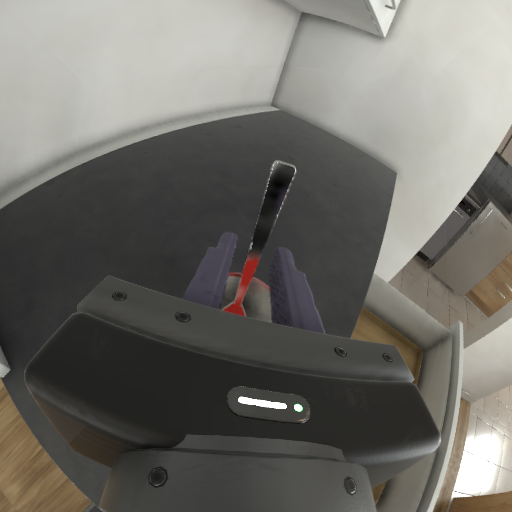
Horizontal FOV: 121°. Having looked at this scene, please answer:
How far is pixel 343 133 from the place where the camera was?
0.899m

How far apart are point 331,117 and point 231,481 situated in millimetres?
1110

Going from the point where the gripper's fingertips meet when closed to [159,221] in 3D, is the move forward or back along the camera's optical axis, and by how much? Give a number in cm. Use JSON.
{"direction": "forward", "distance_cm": 15.8}

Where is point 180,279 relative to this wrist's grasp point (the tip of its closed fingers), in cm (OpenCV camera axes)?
(-9.2, 3.0, 10.5)

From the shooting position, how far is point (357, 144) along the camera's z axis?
35.14 inches

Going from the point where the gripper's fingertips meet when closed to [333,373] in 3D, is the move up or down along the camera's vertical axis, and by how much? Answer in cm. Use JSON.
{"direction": "down", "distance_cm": 3.5}

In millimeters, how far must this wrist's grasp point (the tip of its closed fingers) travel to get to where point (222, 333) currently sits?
123

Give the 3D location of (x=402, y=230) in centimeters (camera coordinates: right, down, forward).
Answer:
(67.6, -11.8, 97.8)

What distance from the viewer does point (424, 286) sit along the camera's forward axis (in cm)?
189.9

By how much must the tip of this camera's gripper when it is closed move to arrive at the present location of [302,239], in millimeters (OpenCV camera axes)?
(79, -26, 214)

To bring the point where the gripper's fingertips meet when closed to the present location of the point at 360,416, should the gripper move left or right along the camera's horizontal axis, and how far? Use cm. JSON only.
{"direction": "right", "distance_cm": 2.8}

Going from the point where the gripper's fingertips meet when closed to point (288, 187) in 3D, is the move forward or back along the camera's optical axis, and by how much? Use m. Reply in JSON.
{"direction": "back", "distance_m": 0.036}

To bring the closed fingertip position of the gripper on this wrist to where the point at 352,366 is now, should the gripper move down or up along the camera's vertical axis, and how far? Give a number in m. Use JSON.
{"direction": "down", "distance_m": 0.035}

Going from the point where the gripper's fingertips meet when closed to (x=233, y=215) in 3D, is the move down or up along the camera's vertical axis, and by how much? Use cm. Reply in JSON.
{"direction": "up", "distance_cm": 6.5}

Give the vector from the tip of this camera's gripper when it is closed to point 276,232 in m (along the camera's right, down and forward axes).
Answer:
(0.035, -0.037, 0.208)

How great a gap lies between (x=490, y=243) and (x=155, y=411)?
260.8 centimetres

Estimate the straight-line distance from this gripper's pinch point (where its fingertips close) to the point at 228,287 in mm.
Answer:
46

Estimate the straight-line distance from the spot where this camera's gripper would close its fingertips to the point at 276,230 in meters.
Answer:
0.218

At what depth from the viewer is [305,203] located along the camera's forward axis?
47.5 cm

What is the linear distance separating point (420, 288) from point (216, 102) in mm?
2167
